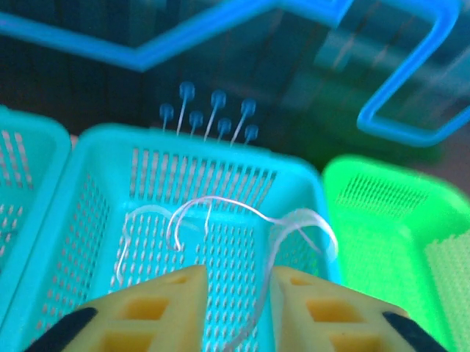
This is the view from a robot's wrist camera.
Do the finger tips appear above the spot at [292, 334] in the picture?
Yes.

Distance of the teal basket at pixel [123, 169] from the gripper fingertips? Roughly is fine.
I'd put it at 10 in.

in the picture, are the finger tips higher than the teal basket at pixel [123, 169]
No.

